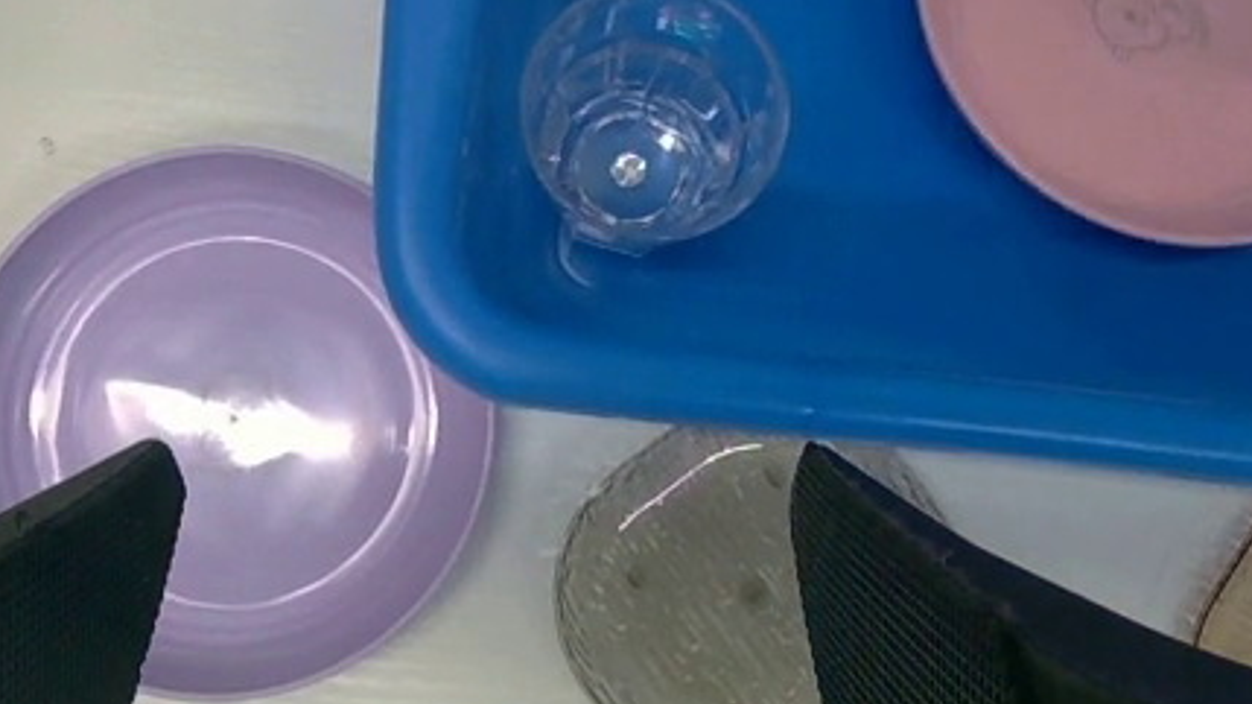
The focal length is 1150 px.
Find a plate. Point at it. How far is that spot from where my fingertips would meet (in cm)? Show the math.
Where the fingertips would meet: pixel (478, 463), depth: about 14.9 cm
Plate: pixel (191, 302), depth: about 43.4 cm
Ahead = object depth - fingertip depth = 43.4 - 14.9 = 28.5 cm
Right of the fingertips: about -12.0 cm
Down from the fingertips: about -2.9 cm
Distance = sqrt(ahead^2 + right^2 + down^2) = sqrt(28.5^2 + (-12.0)^2 + (-2.9)^2) = 31.1 cm
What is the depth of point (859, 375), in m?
0.301
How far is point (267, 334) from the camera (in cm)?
43.6
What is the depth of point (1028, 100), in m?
0.434
